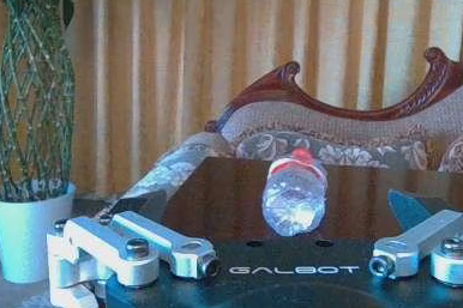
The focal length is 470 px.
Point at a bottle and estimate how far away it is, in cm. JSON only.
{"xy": [296, 185], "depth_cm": 47.3}
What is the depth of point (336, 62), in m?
2.419
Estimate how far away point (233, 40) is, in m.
2.475
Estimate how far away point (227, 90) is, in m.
2.513
